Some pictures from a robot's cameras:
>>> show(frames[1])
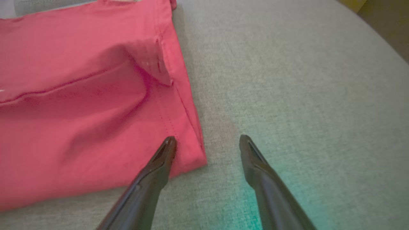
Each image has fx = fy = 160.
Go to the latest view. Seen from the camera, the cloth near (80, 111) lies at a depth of 4.1 in.
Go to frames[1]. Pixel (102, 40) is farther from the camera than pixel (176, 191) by 2.2 in.
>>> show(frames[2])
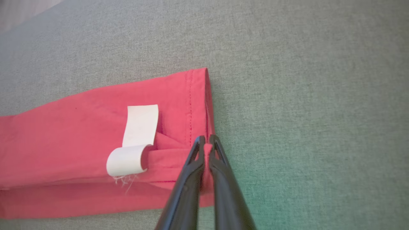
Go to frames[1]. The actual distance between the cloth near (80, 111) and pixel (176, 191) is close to 3.3 in.
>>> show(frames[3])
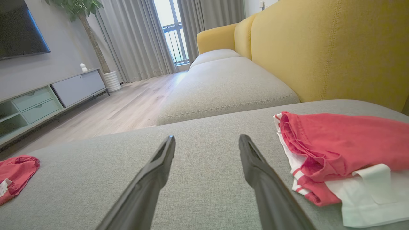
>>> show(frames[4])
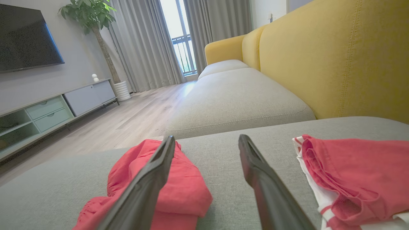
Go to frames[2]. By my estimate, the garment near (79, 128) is 5.9 in from the camera.
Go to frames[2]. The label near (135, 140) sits 4.7 in from the camera.
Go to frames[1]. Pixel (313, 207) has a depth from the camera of 3.9 in.
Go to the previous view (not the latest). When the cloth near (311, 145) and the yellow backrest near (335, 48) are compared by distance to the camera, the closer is the cloth.
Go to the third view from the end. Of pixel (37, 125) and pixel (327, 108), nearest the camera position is pixel (327, 108).
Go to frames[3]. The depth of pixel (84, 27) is 108.9 in.
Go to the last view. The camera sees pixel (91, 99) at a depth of 90.6 in.
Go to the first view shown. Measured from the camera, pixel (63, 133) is 3.9 in away.
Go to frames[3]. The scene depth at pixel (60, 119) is 85.0 in.
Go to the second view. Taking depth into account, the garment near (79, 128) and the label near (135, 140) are 3.0 in apart.
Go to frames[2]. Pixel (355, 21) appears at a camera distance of 5.3 in.
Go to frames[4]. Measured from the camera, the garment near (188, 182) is 7.6 in away.
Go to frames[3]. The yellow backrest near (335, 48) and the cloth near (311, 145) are 15.9 in apart.
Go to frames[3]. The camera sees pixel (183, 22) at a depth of 122.7 in.
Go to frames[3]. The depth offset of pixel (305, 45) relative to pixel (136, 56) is -115.2 in.
